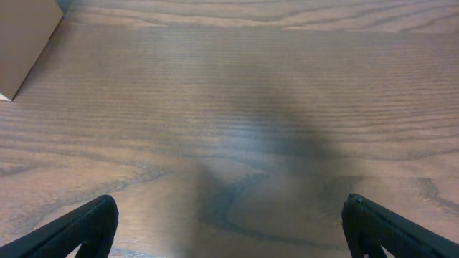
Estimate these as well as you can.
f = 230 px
The side of the gripper that the box at x=31, y=17 is on is the left.
Counting only the direction the gripper points, the box at x=31, y=17 is ahead of the jaw tips by 19.6 cm.
For the arm to point straight at the box at x=31, y=17, its up/down shift in the gripper's own frame is 7.6 cm up.
